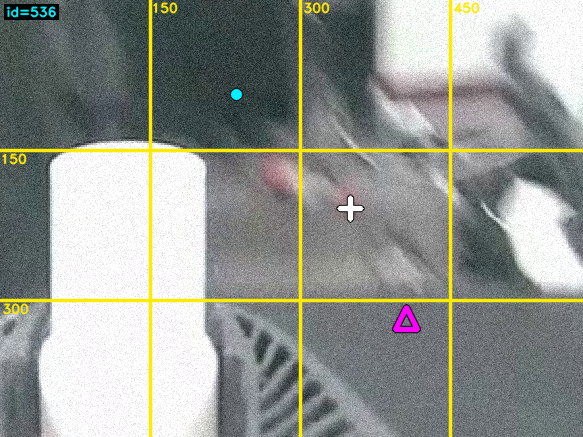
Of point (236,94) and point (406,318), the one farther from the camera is point (236,94).
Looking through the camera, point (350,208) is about 1.57 metres away.
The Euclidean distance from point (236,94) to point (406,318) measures 1.33 metres.
